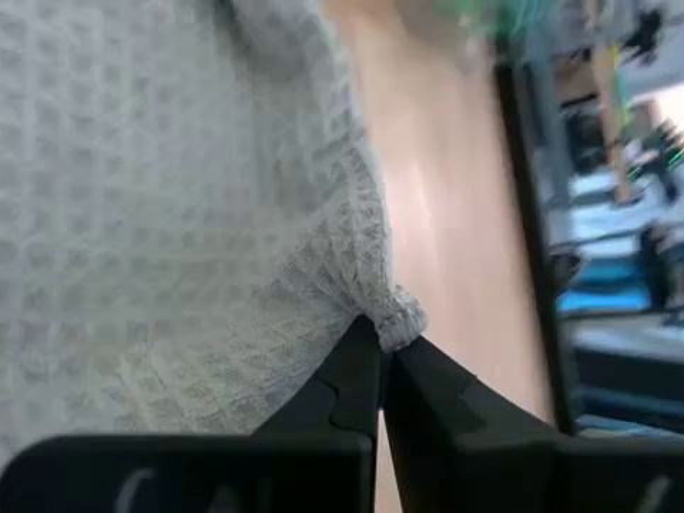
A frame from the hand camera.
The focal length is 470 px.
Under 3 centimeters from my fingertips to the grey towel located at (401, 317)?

Yes.

